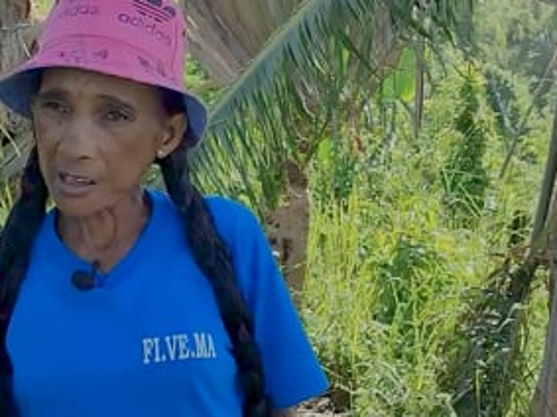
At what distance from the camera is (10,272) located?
1551 mm

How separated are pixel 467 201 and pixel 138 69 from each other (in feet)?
18.4

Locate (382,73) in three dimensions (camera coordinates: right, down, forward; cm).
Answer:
(32, -42, 388)

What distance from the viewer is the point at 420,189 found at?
22.2ft

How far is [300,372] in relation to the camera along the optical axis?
1.61m

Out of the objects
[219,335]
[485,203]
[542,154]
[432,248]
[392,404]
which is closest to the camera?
[219,335]

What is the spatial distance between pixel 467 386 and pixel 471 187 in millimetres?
3209

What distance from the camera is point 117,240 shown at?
158 centimetres

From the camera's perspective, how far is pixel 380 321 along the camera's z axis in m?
5.09

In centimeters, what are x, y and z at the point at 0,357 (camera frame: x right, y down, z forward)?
(-36, 19, 156)

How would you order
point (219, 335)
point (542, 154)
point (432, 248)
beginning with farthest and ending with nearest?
1. point (542, 154)
2. point (432, 248)
3. point (219, 335)

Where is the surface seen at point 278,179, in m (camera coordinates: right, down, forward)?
(0.00, -0.07, 3.11)

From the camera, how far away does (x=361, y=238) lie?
18.2 feet

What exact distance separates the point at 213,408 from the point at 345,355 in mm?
3071

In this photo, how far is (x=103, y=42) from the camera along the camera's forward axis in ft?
4.90

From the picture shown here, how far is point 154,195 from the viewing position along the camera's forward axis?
1664mm

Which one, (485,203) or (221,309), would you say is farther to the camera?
(485,203)

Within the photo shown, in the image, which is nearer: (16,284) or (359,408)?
(16,284)

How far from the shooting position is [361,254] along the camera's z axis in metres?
5.45

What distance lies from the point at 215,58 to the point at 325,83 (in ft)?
5.15

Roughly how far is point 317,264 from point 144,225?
3695 millimetres

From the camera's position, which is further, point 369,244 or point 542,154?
point 542,154

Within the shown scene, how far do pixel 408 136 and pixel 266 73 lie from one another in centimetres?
427
